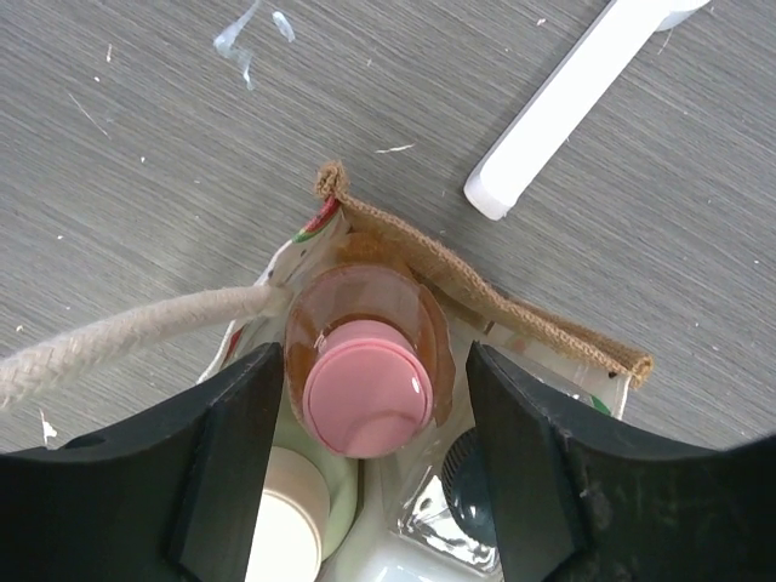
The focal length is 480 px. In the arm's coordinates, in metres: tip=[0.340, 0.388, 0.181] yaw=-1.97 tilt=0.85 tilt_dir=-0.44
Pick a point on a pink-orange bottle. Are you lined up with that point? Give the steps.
Pink-orange bottle: at (370, 369)
Spot straight below the gripper: (374, 353)
Offset right in the picture ≈ -0.002 m
Offset up in the picture ≈ 0.002 m
Picture right, in the arm's axes = (cos(yaw), sin(yaw)) = (cos(-1.97), sin(-1.97)) = (-0.389, -0.921)
Picture up, in the arm's axes = (-sin(yaw), cos(yaw)) = (0.921, -0.389)
Move = offset right * picture right + offset up * picture up = -0.002 * (-0.389, -0.921) + 0.002 * (0.921, -0.389) = (0.003, 0.001) m
New position = tip + move = (0.340, 0.388) + (0.003, 0.001) = (0.343, 0.389) m
Length of the move = sqrt(0.003^2 + 0.001^2) = 0.003 m
Lined up (within 0.02 m)? 0.003 < 0.02, so yes
